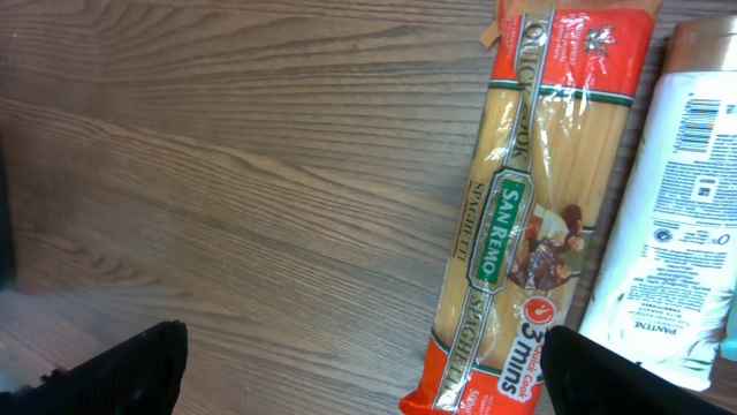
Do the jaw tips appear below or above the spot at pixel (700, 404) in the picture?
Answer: above
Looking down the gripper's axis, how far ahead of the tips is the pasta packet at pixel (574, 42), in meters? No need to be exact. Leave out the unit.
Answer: 0.15
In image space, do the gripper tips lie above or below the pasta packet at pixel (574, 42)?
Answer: below
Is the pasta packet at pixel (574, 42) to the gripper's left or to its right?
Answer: right
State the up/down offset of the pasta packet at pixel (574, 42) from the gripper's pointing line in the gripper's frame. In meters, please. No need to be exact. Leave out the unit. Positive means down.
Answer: -0.07
